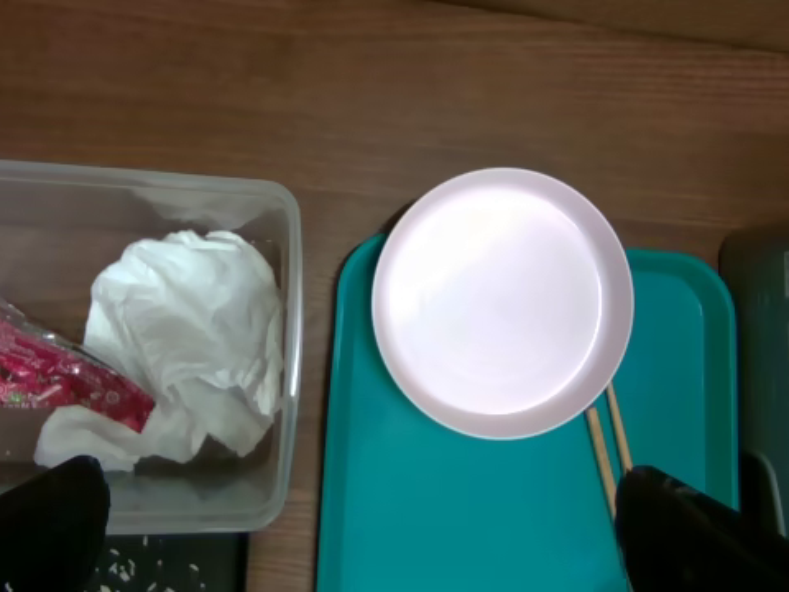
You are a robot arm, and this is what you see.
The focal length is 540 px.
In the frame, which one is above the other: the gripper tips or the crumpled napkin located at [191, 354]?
the crumpled napkin located at [191, 354]
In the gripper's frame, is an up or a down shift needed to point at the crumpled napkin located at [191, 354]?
down
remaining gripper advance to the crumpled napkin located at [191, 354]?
22.2 cm
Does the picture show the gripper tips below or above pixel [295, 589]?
above
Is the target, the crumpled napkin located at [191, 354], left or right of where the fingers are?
left
